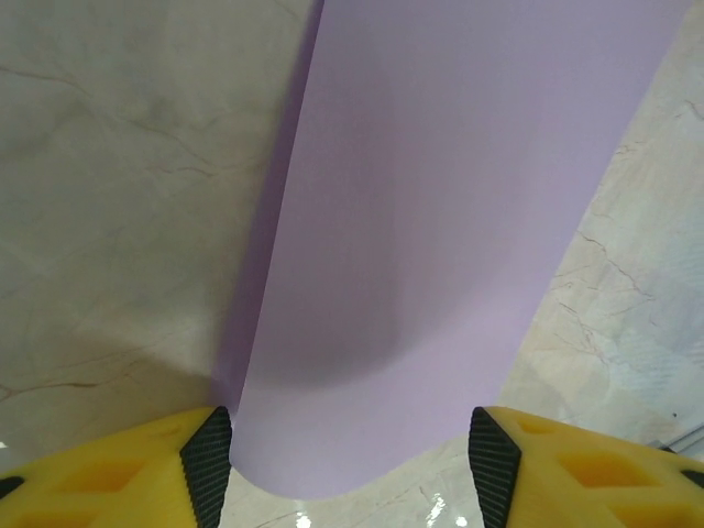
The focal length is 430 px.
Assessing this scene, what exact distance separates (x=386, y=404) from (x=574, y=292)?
8.2 cm

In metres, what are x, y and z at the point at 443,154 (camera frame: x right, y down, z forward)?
(0.021, -0.024, 0.093)

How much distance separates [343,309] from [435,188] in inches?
1.35

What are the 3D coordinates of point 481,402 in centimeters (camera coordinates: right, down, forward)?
(5.0, 5.0, 15.8)

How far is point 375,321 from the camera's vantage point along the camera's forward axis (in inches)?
4.22

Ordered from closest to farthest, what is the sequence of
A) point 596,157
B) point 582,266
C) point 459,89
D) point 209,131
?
point 209,131 < point 459,89 < point 596,157 < point 582,266

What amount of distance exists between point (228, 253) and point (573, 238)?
4.37 inches

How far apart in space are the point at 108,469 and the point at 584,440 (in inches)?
3.13

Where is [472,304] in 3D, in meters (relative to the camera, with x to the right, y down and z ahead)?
(0.037, 0.011, 0.125)

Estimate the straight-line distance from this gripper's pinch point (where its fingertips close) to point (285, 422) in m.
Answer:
0.02

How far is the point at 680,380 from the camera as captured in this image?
0.30 m

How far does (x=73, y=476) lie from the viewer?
0.07 metres

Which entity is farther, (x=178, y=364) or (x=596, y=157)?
(x=596, y=157)

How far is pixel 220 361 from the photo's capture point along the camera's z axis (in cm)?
8.8

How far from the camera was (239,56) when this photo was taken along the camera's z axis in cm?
6.4

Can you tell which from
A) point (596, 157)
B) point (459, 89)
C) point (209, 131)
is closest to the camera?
point (209, 131)

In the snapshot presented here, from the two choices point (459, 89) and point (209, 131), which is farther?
point (459, 89)

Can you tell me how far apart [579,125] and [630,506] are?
9.1 cm

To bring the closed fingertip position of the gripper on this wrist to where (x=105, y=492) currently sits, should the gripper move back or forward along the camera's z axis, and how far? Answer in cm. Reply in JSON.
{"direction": "back", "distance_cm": 3.0}

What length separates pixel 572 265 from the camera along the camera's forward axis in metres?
0.14

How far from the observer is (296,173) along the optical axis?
0.253ft

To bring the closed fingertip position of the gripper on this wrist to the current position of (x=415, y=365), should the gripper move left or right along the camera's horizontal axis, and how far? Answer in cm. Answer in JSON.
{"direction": "right", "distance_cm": 1.9}

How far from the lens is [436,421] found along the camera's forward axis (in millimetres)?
147

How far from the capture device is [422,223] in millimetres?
99

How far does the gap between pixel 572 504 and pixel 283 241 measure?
0.06m

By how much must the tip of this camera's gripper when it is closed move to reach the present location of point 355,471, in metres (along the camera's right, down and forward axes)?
(0.002, 0.030, 0.043)
